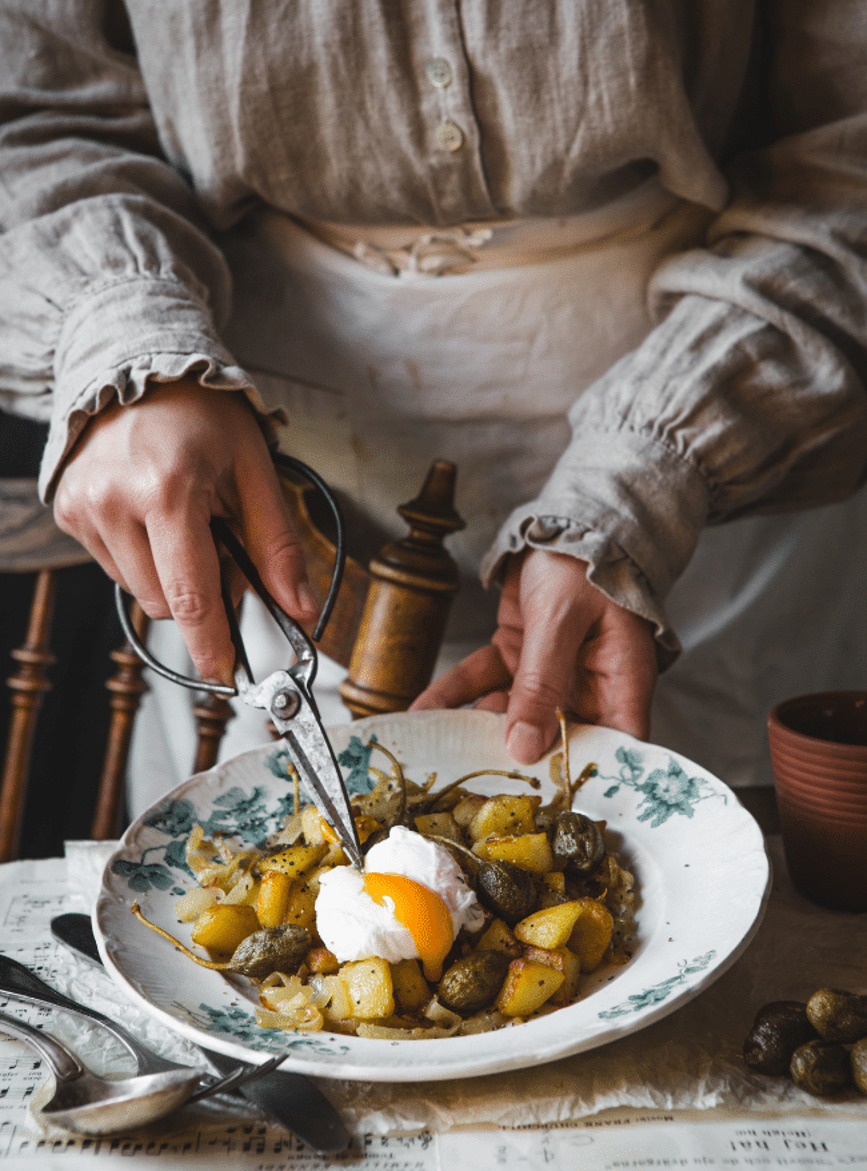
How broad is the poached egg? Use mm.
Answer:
roughly 59 mm
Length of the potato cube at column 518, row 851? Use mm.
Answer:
roughly 32 mm
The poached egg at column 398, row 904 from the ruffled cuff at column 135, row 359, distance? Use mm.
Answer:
roughly 272 mm
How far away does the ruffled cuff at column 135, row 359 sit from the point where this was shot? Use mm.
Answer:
roughly 692 mm
